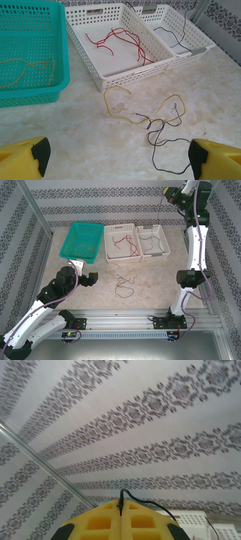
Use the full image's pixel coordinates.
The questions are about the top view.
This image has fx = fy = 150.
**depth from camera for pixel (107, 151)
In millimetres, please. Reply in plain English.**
Roughly 338 mm from the viewpoint.

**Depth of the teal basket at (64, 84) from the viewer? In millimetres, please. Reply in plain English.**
I'd estimate 297 mm.

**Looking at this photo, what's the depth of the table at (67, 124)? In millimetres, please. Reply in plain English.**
Around 358 mm.

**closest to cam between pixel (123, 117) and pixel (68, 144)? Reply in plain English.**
Pixel (68, 144), by the look of it.

